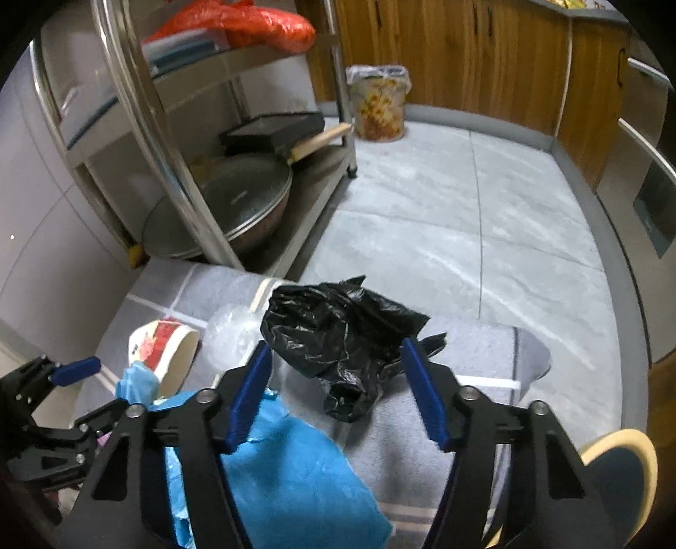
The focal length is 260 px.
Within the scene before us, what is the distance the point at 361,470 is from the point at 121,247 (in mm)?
672

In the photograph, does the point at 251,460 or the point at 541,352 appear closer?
the point at 251,460

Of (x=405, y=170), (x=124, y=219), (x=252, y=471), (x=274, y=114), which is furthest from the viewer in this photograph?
(x=405, y=170)

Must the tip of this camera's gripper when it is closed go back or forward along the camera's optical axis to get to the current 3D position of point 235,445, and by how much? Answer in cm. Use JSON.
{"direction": "back", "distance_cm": 6.8}

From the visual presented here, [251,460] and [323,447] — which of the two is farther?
[323,447]

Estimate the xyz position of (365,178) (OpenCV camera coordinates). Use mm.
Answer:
(85, -321, 788)

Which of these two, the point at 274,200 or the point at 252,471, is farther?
the point at 274,200

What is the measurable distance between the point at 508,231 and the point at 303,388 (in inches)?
25.94

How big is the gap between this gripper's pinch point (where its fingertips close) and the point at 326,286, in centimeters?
4.4

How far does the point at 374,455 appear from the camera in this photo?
169 millimetres

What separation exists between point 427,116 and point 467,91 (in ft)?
0.807

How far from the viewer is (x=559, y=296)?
45.4 centimetres

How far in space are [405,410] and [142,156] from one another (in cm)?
73.3

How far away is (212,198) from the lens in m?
0.418

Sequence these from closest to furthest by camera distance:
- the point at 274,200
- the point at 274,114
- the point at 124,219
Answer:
the point at 274,200 → the point at 124,219 → the point at 274,114

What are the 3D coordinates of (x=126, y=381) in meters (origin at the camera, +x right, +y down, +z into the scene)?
(-0.176, 0.085, 0.149)

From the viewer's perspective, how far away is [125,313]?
0.287 metres

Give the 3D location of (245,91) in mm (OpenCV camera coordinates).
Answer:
(-323, -650, 685)

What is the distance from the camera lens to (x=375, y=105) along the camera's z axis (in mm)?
809

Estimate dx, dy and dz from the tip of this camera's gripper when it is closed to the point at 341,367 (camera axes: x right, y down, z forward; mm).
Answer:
(0, 10, 3)

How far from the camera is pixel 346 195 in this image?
74.6cm

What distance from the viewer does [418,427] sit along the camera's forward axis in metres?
0.177

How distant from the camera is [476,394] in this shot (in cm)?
7.2

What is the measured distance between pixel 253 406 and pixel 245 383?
11 mm

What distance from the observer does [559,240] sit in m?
0.549

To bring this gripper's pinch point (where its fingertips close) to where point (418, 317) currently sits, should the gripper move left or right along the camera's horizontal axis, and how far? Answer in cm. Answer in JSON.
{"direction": "right", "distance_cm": 4.5}

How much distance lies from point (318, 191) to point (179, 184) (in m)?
0.394
